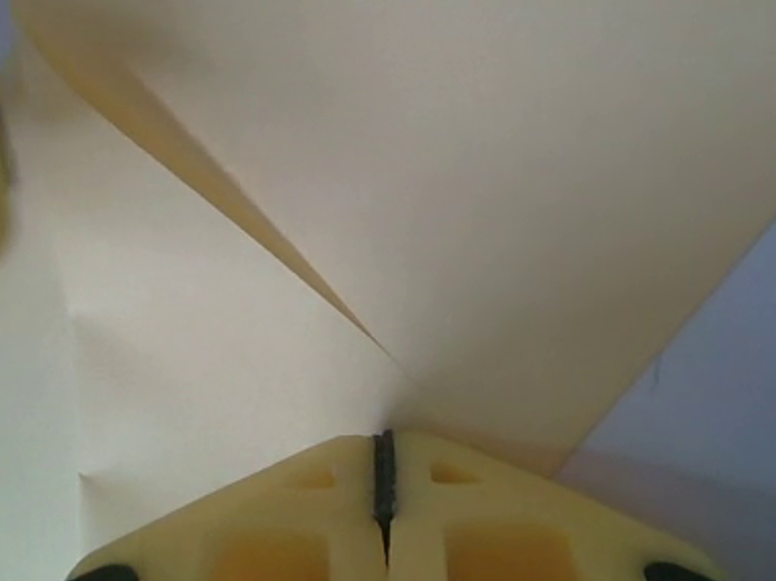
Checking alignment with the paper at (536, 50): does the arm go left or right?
right
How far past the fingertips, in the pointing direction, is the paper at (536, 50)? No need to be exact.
12 mm
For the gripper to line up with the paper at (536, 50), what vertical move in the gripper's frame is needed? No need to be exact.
up: 47 mm
